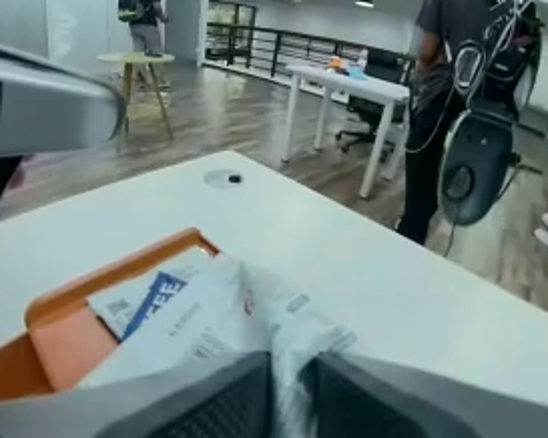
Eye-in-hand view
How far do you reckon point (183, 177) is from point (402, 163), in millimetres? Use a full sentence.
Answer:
The distance from point (183, 177) to point (402, 163) is 2565 millimetres.
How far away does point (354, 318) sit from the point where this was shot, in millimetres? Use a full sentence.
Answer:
Along the camera's viewing axis, point (354, 318) is 285 millimetres out.
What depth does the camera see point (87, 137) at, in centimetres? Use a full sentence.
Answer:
Point (87, 137) is at a depth of 10.3 centimetres.
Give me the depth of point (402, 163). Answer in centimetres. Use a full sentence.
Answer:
The estimated depth of point (402, 163) from the camera is 261.4 centimetres.
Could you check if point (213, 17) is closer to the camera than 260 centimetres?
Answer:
no
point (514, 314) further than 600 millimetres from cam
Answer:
no
